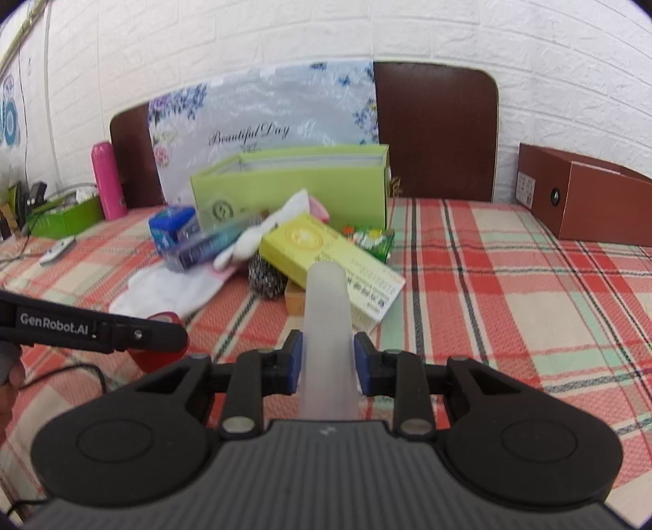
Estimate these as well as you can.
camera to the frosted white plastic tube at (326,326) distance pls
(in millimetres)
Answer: 138 mm, roughly.
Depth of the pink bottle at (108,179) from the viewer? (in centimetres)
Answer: 56.0 cm or so.
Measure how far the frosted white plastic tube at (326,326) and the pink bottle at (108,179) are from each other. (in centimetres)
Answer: Just about 70.4 cm.
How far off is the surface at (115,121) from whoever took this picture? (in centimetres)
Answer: The surface at (115,121) sits about 55.6 cm away.
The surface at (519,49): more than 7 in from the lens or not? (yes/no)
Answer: Yes.
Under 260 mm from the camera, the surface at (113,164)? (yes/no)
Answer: No.
